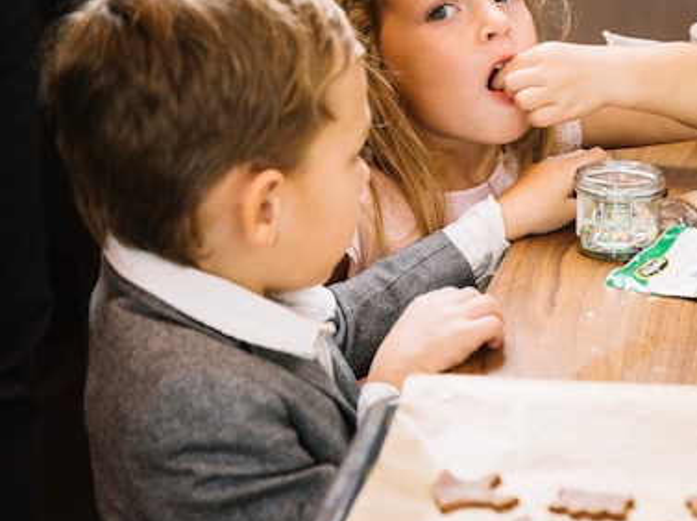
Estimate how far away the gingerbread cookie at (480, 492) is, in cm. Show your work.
Edges: (433, 500), (517, 498)
Actual size ≈ 5.8 cm
Size in the image = √((517 - 433)² + (500 - 498)²) = 84 px
Focal length ≈ 1480 px
Depth = focal length × actual size / size in the image = 1480 × 5.8 / 84 = 102.2 cm
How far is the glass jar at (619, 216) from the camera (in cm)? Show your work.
Edges: (618, 159), (618, 261)
Actual size ≈ 11.2 cm
Size in the image = 261 - 159 = 102 px
Depth = focal length × actual size / size in the image = 1480 × 11.2 / 102 = 162.5 cm
